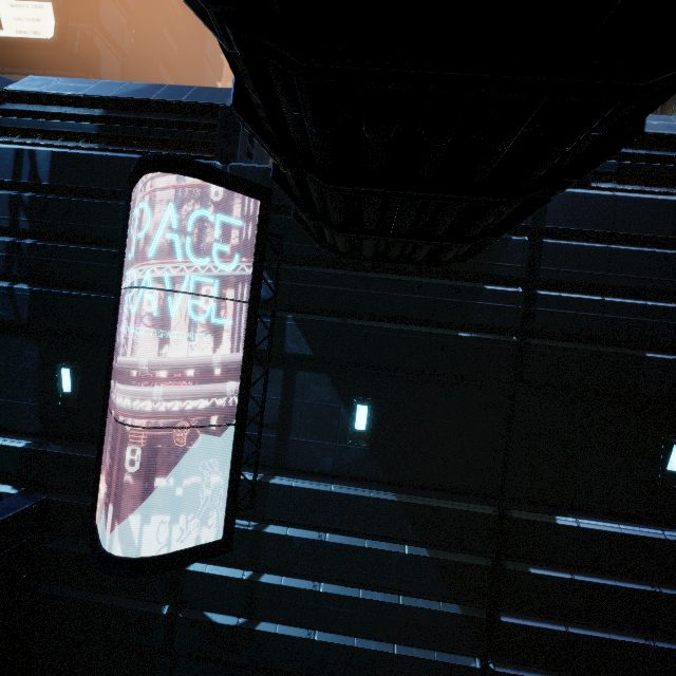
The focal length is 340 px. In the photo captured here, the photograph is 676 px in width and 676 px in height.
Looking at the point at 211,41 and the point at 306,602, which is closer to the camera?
the point at 306,602

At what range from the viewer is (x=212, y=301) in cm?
692

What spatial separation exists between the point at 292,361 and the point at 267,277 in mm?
1705

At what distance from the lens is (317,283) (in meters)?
6.44

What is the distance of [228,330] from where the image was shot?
6.54 m

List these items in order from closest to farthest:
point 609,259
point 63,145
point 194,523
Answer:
1. point 609,259
2. point 194,523
3. point 63,145

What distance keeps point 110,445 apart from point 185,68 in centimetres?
3512

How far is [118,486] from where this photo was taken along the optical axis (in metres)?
6.66

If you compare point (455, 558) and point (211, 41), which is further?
point (211, 41)

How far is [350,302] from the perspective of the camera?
21.0 ft

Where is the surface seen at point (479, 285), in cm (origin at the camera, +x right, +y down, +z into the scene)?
(261, -97, 627)

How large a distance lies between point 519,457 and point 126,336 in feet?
26.2

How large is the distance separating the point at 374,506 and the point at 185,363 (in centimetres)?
462

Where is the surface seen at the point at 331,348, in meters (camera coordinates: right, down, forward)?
(-0.13, 0.19, 6.41)

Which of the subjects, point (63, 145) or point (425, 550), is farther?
point (63, 145)

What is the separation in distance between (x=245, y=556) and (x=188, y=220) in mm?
6593

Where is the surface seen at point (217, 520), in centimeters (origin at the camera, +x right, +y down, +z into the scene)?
(-235, 355, 658)

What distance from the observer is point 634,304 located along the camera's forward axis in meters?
6.05

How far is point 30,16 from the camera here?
18766 millimetres

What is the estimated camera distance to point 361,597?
6.34 metres

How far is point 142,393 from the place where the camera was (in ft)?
22.5

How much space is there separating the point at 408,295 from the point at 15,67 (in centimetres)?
3013

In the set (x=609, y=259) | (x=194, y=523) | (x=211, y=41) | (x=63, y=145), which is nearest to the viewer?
(x=609, y=259)
